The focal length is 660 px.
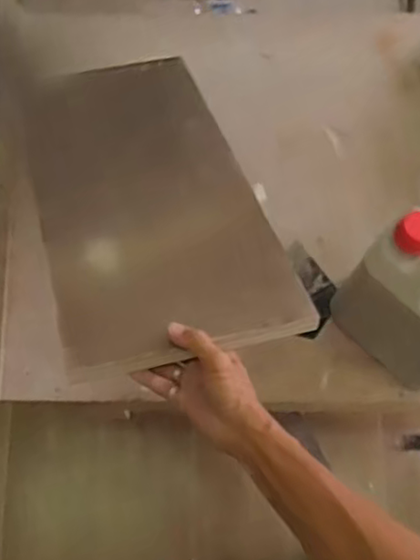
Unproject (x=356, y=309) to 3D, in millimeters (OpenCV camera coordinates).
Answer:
(197, 42, 901)

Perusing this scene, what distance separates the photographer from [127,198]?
76.7 centimetres

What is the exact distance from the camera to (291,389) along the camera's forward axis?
0.912 metres

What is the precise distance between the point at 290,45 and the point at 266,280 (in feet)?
1.757

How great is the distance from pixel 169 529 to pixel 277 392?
572 mm

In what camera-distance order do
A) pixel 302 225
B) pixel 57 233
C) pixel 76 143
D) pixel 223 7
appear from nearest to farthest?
pixel 57 233 < pixel 76 143 < pixel 302 225 < pixel 223 7

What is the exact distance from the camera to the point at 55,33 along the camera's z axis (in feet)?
3.502

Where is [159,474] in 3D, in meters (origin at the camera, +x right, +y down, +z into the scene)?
(-0.105, 0.409, 1.341)

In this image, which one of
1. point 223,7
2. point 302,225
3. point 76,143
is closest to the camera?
point 76,143

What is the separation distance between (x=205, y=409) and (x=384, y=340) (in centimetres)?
38.3

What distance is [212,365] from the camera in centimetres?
59.0

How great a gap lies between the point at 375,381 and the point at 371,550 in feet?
1.506

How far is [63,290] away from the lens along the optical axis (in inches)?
26.31

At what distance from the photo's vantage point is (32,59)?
3.374 ft

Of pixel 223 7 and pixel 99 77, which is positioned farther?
pixel 223 7

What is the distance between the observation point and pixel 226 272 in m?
0.689

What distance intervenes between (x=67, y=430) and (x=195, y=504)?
1.018ft

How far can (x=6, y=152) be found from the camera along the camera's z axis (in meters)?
0.959

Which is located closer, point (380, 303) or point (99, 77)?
point (380, 303)

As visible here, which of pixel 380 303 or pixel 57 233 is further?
pixel 380 303

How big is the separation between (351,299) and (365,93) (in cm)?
33.2

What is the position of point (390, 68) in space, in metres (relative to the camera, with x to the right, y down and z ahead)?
(0.270, -0.313, 1.053)

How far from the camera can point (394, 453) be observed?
140.0 centimetres
